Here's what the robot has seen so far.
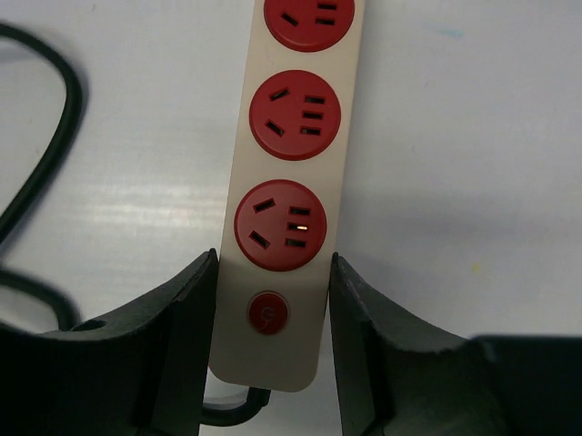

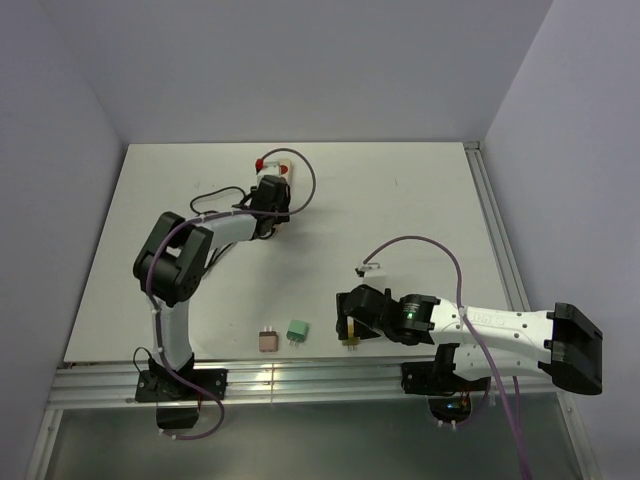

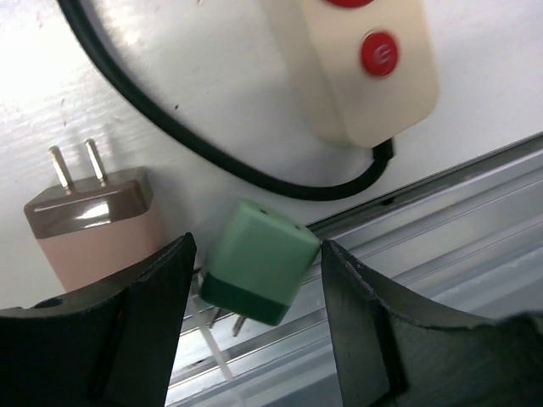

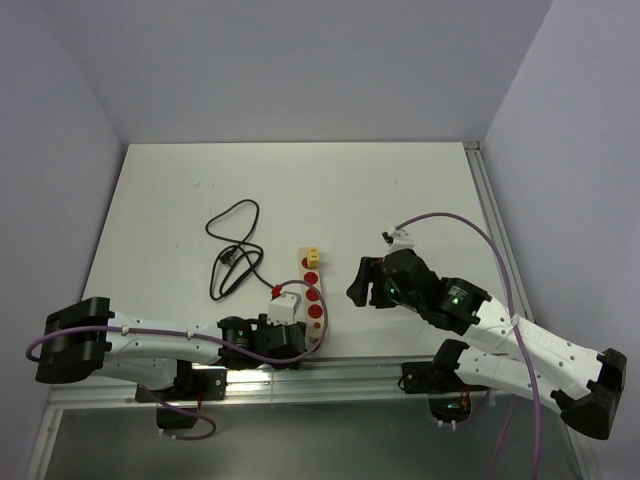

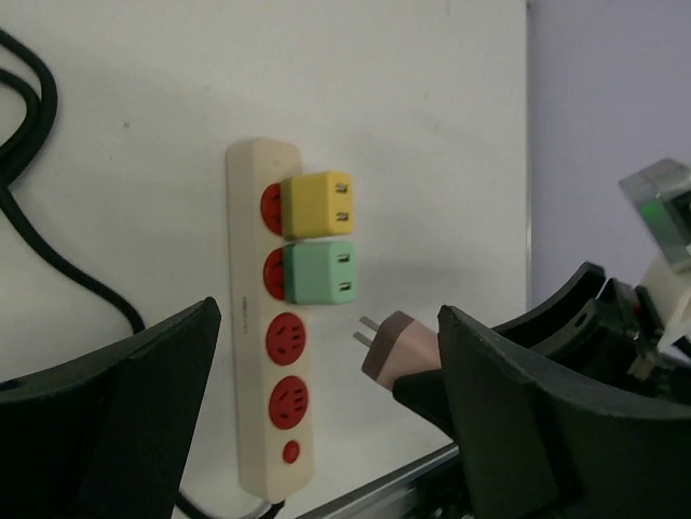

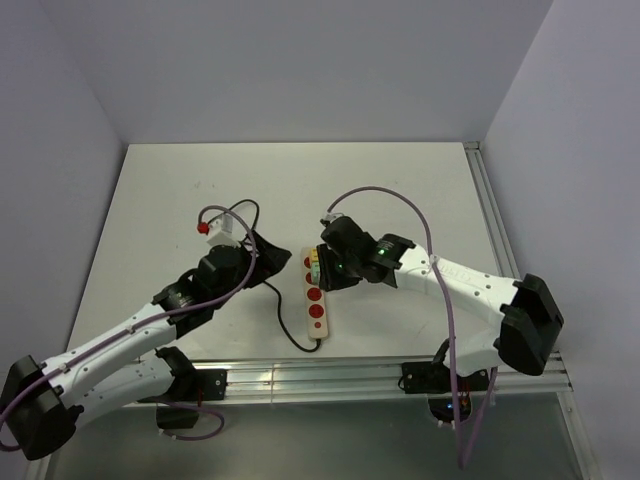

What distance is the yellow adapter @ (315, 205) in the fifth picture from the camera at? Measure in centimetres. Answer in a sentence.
Its depth is about 26.6 centimeters.
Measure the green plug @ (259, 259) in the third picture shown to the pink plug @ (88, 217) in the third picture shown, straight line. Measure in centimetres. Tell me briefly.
Best guess: 6.5 centimeters.
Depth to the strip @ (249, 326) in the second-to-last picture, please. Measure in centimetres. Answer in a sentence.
The depth is 28.3 centimeters.
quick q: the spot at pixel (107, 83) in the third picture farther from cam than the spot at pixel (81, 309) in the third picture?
Yes.
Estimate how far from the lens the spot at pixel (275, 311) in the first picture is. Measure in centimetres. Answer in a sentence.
The spot at pixel (275, 311) in the first picture sits about 13.3 centimeters away.
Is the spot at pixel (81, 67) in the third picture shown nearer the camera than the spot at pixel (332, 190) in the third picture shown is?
Yes.
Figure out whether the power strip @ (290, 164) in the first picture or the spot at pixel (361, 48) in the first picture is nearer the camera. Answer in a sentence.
The power strip @ (290, 164) in the first picture is closest.
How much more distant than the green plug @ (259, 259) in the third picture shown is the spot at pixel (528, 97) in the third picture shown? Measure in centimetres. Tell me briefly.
By about 3.9 centimeters.
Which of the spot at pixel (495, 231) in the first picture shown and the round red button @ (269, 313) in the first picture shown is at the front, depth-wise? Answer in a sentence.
It's the round red button @ (269, 313) in the first picture shown.
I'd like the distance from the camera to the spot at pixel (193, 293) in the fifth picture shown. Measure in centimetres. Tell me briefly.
Close to 27.8 centimeters.
